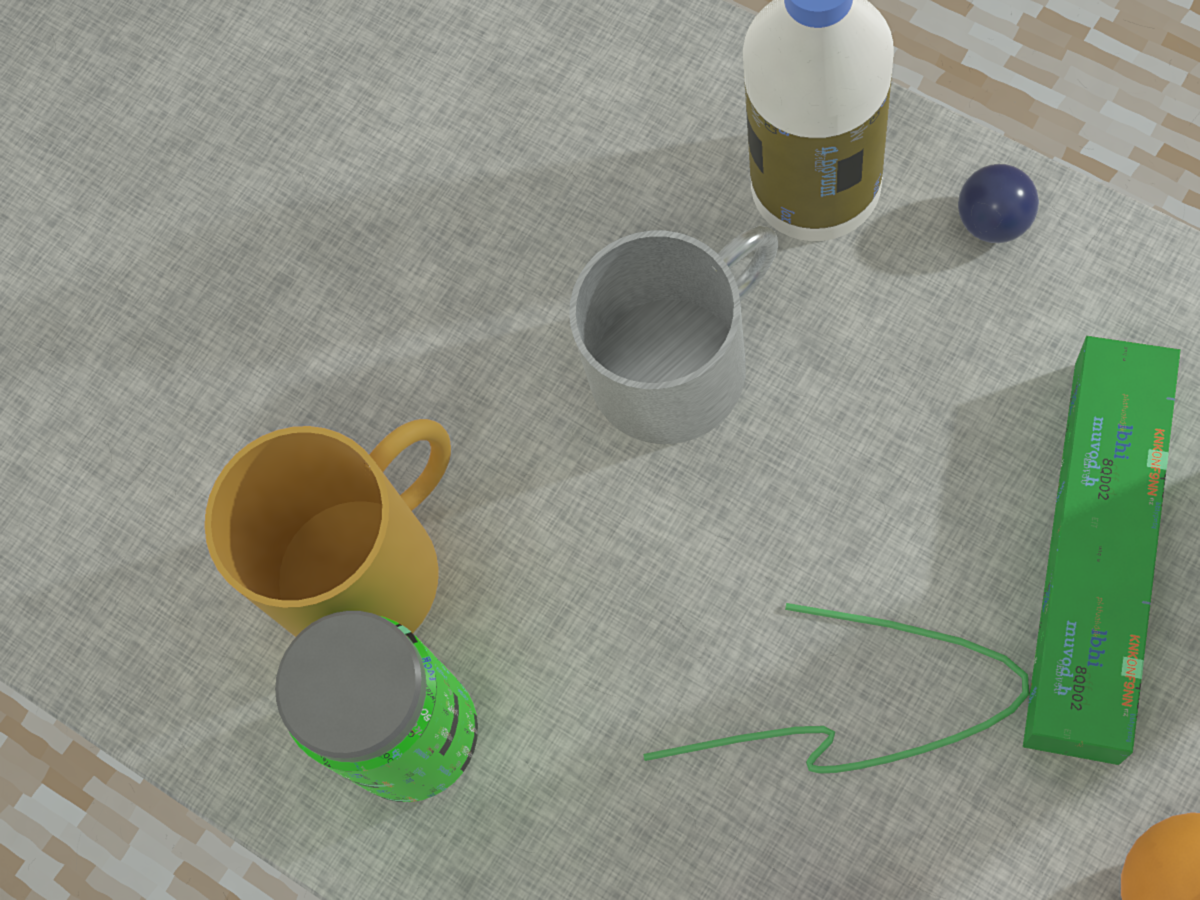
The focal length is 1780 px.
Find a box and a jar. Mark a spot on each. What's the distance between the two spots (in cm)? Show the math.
Box: pixel (1103, 552), depth ≈ 81.9 cm
Jar: pixel (376, 706), depth ≈ 74.0 cm
Offset across the image ≈ 32.9 cm
Depth offset = 81.9 - 74.0 = 7.9 cm
Distance = √(offset across the image² + depth offset²) = √(32.9² + 7.9²) = 33.8 cm
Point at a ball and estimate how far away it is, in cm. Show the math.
Location: (998, 203)
Opposite edges: (958, 203), (1038, 203)
Size in the image = 1038 - 958 = 80 px
Real size ≈ 3.9 cm
Depth = focal length · real size / size in the image = 1780 · 3.9 / 80 = 86.8 cm
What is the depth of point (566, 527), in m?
0.89
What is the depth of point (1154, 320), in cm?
89.2
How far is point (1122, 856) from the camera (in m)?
0.81
